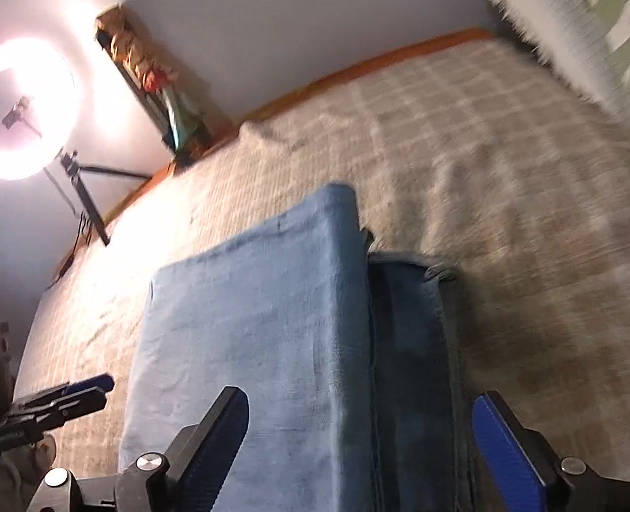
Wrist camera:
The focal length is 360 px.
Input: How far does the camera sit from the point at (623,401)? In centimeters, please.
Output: Maybe 11.9 cm.
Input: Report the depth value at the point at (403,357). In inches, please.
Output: About 6.9 in from the camera.
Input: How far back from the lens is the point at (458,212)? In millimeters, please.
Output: I'd say 244 mm.
